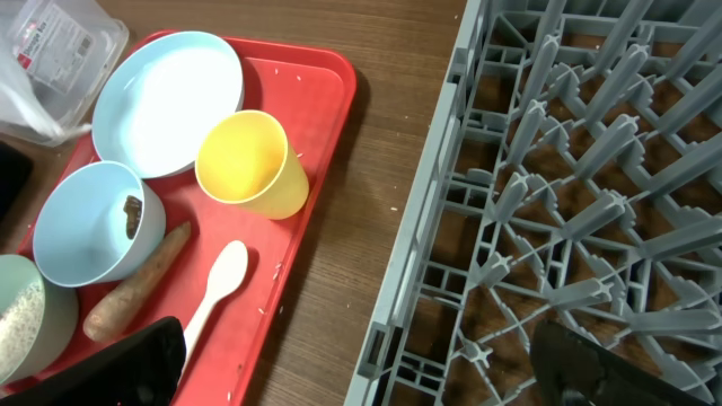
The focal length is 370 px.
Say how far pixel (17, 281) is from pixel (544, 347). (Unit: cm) approx 45.1 centimeters
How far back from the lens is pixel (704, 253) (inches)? Roughly 10.0 inches from the viewpoint.
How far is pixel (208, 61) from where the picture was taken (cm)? Somewhere near 41.9 centimeters.
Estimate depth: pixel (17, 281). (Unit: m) 0.345 meters.
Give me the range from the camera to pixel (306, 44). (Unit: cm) About 41.3 centimeters.
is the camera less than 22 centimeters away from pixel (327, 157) No.
